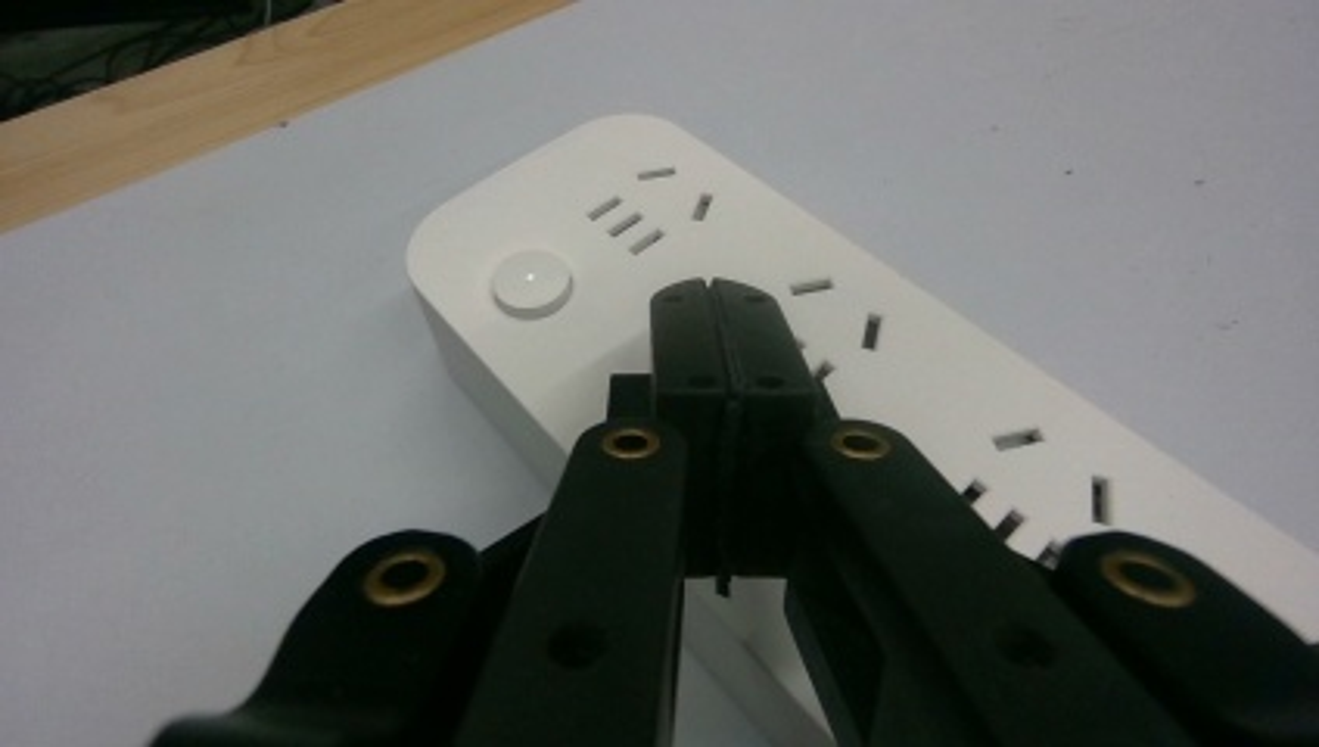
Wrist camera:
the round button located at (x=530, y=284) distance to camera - 122mm
